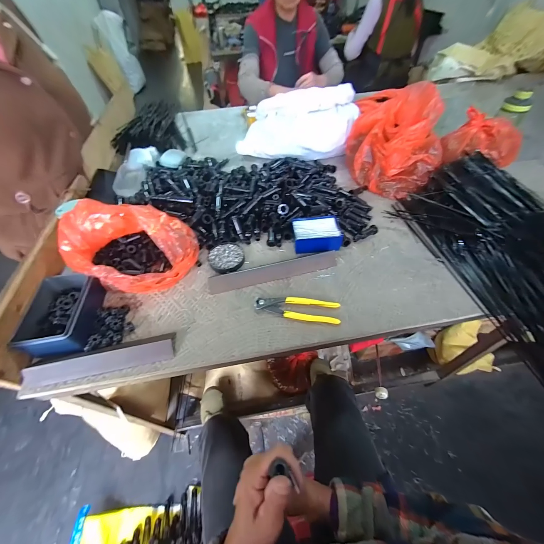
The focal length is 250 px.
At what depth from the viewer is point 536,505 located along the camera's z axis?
1030 mm

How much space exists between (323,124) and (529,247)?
62.0 cm

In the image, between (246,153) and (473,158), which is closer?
(473,158)

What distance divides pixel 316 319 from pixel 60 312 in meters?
0.495

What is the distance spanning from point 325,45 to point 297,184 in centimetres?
121.5

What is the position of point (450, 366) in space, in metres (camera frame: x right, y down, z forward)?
(0.679, 0.359, 0.946)

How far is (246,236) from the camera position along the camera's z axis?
2.029ft

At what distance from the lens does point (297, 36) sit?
1.292 meters

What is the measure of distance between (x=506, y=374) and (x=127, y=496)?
1.586m

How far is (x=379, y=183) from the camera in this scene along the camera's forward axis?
0.736 metres

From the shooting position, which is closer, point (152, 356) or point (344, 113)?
point (152, 356)

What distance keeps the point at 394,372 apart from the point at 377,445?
0.357m

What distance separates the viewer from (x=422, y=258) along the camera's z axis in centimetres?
58.2

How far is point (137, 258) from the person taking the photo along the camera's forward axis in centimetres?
56.3

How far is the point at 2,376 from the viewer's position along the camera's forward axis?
403 millimetres

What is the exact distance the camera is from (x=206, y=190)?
0.673 meters

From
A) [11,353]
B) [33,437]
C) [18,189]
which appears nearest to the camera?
[11,353]

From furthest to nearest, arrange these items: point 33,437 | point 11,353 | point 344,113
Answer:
point 33,437 > point 344,113 > point 11,353

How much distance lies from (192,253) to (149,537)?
3.364 ft

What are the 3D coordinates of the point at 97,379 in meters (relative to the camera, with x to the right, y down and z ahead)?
(-0.302, 0.186, 0.431)

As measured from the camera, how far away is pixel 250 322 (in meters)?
0.485

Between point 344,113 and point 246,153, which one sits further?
point 246,153

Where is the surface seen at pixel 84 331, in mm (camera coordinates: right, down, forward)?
(-341, 107, 452)
